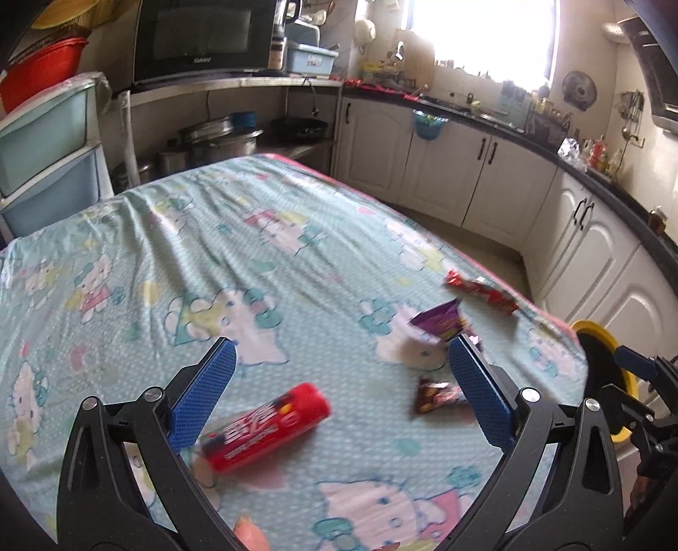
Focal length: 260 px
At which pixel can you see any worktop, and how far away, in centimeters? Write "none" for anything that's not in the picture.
(178,237), 30.8 cm

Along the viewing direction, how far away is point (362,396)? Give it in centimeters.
19.2

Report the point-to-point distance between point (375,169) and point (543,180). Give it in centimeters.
98.5

